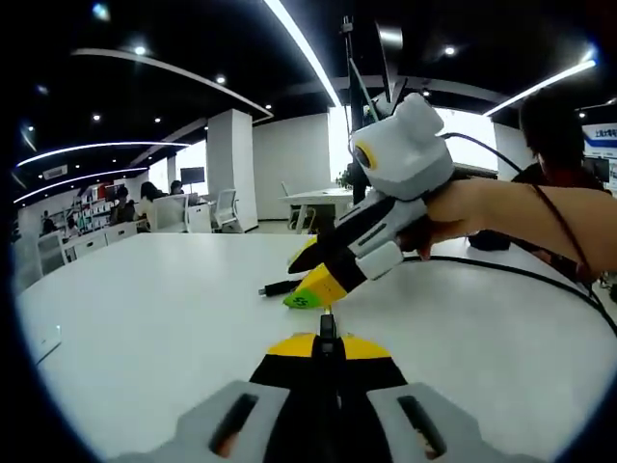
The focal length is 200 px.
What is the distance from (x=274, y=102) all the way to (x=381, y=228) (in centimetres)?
469.7

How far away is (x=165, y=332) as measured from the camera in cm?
12.0

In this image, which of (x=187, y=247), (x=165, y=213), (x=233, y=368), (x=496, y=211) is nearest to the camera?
(x=233, y=368)

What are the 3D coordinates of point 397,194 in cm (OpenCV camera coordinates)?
(5.8, -3.4, 15.2)

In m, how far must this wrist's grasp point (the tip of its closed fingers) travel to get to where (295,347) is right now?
0.039

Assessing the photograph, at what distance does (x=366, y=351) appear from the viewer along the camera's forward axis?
0.084 m

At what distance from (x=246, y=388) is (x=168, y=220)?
2135 millimetres

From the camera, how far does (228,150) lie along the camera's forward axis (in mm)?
3330

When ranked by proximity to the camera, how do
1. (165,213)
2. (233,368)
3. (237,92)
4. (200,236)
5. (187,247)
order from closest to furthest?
(233,368), (187,247), (200,236), (165,213), (237,92)

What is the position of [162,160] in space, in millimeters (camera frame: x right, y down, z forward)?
(-5845, -2748, 5182)

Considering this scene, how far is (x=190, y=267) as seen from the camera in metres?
0.261

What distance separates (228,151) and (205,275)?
3.894 metres

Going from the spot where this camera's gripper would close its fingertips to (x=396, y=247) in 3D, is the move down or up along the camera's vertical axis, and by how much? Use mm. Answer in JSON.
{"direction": "up", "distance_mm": 43}

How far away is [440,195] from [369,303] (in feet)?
0.367

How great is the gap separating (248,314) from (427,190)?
7.11 inches

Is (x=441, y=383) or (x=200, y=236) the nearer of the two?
(x=441, y=383)

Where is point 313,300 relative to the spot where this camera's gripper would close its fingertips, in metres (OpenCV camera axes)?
(-0.006, 0.001, 0.035)

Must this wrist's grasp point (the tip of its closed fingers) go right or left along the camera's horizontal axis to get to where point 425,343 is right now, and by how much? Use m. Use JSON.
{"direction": "right", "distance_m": 0.072}

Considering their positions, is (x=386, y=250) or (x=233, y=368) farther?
(x=386, y=250)

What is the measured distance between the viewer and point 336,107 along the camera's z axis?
12.785ft

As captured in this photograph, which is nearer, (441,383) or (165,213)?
(441,383)

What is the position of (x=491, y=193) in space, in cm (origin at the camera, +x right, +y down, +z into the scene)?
(14.2, -3.7, 12.7)

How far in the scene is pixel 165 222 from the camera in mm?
1520

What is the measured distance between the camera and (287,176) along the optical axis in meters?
4.613

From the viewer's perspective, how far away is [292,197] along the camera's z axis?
6.158 ft

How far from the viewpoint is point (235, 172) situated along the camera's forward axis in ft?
11.398

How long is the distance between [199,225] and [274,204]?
263.3 cm
